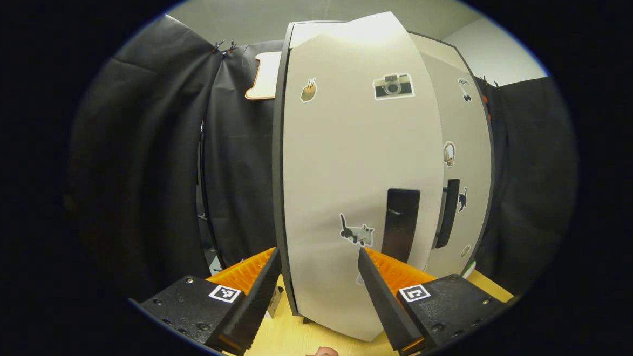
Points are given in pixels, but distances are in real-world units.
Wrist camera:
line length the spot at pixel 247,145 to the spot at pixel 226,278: 25.4 inches.
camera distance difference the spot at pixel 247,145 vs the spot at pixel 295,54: 15.1 inches.
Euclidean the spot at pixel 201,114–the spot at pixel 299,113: 22.7 inches.
